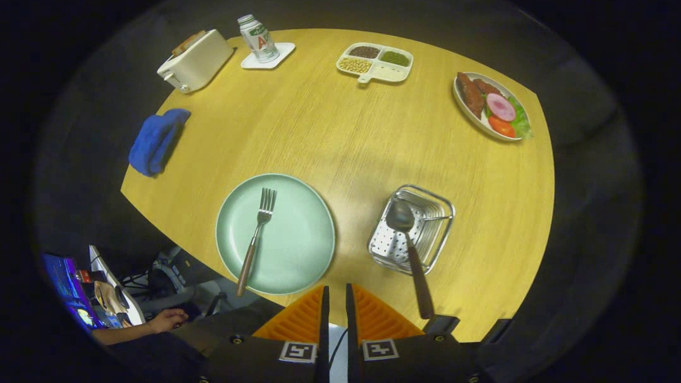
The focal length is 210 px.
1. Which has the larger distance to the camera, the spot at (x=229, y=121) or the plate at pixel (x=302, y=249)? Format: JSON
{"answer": "spot at (x=229, y=121)"}
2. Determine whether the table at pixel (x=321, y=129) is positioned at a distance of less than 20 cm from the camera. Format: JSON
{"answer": false}
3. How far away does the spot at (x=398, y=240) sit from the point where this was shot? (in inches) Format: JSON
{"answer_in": 11.4}
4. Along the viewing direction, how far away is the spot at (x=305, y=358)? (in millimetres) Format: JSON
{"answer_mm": 52}
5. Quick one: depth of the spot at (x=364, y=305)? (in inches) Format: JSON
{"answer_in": 4.2}
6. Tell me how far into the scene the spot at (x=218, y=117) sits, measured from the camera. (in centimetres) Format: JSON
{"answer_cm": 40.2}
